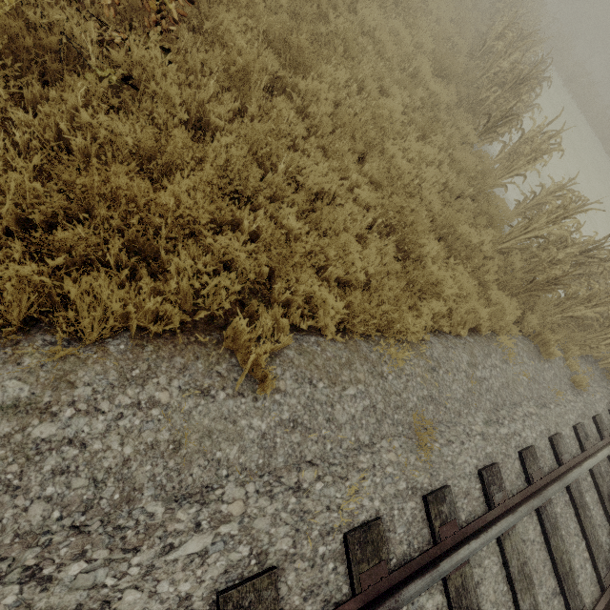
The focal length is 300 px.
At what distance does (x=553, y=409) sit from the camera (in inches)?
206

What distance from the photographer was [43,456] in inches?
72.1

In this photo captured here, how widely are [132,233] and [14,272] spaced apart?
964mm

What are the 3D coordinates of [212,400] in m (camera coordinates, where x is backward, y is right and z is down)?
(-2.45, -0.75, 0.77)

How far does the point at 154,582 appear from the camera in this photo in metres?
1.81

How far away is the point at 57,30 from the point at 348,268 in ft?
12.6

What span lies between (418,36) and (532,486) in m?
10.5

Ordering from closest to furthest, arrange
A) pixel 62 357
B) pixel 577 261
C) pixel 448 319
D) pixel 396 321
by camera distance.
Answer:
pixel 62 357
pixel 396 321
pixel 448 319
pixel 577 261

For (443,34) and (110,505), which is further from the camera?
(443,34)

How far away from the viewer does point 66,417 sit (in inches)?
76.7

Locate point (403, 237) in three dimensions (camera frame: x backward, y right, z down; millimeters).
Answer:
(-5098, 1649, -1123)

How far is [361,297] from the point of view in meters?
3.97

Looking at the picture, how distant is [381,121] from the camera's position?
18.0 feet

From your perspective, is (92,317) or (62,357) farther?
(92,317)

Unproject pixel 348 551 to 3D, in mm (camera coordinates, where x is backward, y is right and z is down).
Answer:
(-2432, 346, 1964)

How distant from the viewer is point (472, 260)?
5.71m

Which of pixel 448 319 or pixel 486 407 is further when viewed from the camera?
pixel 448 319

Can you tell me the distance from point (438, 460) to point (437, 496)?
0.37m

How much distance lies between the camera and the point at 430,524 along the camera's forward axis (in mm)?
2977

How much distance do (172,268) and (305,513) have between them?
240 cm

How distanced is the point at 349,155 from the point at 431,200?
6.78 ft

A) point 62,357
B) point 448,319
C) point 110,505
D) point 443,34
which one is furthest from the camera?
point 443,34

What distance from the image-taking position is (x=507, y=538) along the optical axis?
3449 millimetres
